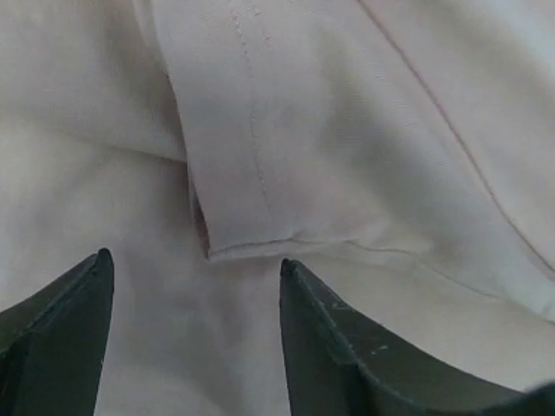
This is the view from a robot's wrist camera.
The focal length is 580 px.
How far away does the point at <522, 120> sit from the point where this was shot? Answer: 18.8 centimeters
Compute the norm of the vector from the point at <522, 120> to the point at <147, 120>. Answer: 11.7 centimeters
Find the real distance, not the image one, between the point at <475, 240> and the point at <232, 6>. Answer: 10.4 centimeters
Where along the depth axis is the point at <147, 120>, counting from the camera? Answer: 15.4 centimeters
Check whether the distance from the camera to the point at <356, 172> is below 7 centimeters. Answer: No
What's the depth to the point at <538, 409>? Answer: 3.8 centimeters
